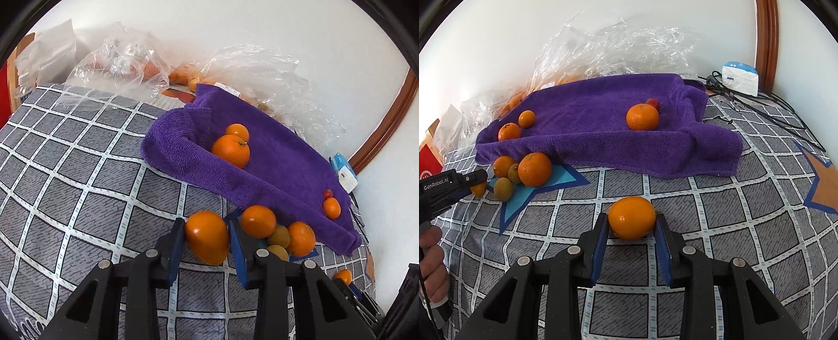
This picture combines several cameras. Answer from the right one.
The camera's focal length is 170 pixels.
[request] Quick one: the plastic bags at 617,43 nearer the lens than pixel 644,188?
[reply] No.
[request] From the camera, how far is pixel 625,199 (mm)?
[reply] 115 mm.
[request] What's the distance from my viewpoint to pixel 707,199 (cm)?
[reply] 13.2 cm.
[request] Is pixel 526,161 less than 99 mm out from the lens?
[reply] No.
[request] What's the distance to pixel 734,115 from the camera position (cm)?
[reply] 21.6 cm.
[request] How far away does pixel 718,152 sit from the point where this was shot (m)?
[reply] 0.137 m.
